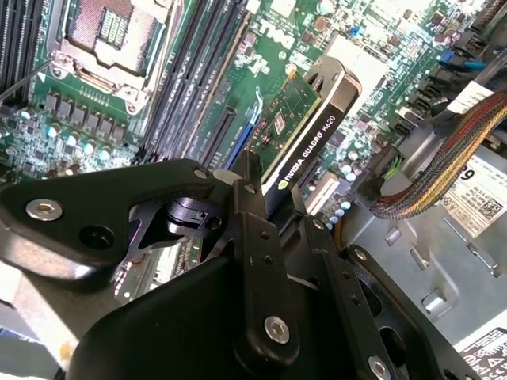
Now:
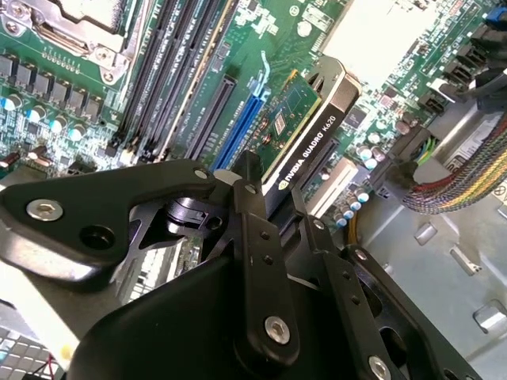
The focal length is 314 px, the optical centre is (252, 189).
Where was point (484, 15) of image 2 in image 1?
[438, 57]
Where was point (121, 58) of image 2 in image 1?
[142, 94]
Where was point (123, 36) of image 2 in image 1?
[144, 77]
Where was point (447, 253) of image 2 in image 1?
[407, 252]
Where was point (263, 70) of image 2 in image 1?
[258, 102]
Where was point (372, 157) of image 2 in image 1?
[352, 171]
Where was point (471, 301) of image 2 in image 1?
[421, 289]
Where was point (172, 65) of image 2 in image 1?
[183, 98]
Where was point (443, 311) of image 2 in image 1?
hidden
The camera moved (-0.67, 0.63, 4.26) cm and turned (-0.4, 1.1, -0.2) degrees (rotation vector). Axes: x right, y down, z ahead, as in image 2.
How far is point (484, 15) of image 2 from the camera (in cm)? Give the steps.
Match in image 1: (438, 57)
Lens distortion: small
Without the rotation = (438, 57) rotated by (0.4, -1.1, 0.2) degrees = (431, 57)
Disparity in x = 431 - 484 = -53 px
Pixels from centre = 431 - 252 = 179 px
Depth = (focal length * move right - pixels from centre * move ahead) / disparity = (314 * (-0.67) - 179 * 4.26) / (-53) = (-210.38 - 762.54) / (-53) = -972.92 / (-53) = 18.4 cm
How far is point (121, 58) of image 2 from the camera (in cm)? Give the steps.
Match in image 1: (142, 94)
Lens distortion: small
Without the rotation = (142, 94) rotated by (0.4, -1.1, 0.2) degrees = (135, 91)
Disparity in y = 91 - 58 = 33 px
Pixels from centre = 91 - 189 = -98 px
Depth = (focal length * move down - pixels from centre * move ahead) / disparity = (314 * 0.63 - (-98) * 4.26) / 33 = (197.82 - (-417.48)) / 33 = 615.3 / 33 = 18.6 cm
